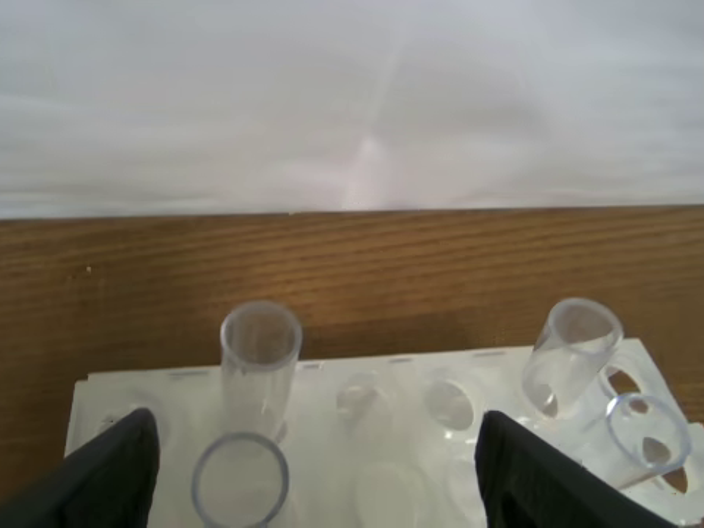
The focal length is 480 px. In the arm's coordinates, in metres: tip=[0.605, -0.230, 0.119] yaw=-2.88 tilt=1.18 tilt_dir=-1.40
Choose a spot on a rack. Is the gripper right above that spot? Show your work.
Rack: at (323, 385)
Where the gripper would land: (294, 485)
Error right in the picture ~ 0.005 m
Error up in the picture ~ 0.027 m
Picture right, in the arm's axes = (cos(yaw), sin(yaw)) = (cos(-2.88), sin(-2.88)) = (-0.966, -0.259)
Picture up, in the arm's axes = (-sin(yaw), cos(yaw)) = (0.259, -0.966)
Move = error right * picture right + error up * picture up = 0.005 * (-0.966, -0.259) + 0.027 * (0.259, -0.966) = (0.002, -0.027) m
Goal = tip + move = (0.605, -0.230) + (0.002, -0.027) = (0.607, -0.257) m
Distance to move = sqrt(0.002**2 + (-0.027)**2) = 0.027 m
Lined up (within 0.02 m)? 0.027 >= 0.02, so no
